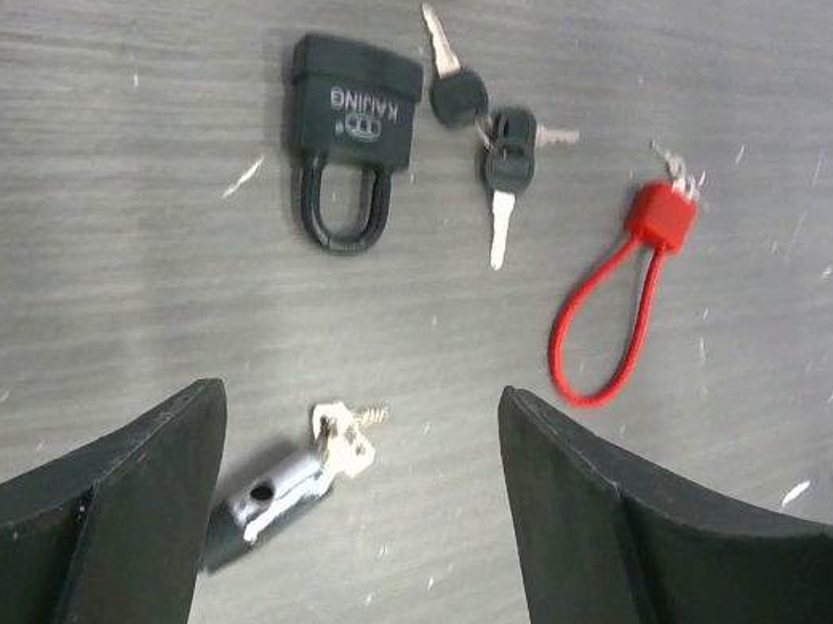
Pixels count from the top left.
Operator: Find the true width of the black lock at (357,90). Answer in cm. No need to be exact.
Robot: 5
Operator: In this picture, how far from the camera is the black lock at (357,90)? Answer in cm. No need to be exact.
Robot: 26
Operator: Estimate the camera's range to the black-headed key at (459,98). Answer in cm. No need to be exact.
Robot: 31
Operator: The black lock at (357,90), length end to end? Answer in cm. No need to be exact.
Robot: 9
